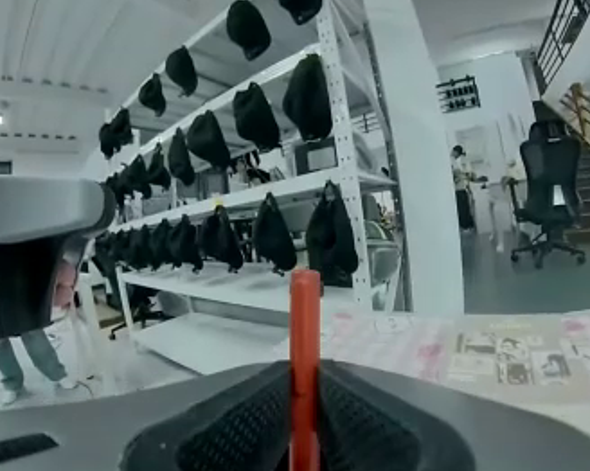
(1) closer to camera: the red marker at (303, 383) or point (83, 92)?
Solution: That's the red marker at (303, 383).
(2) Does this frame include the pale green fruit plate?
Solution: Nope.
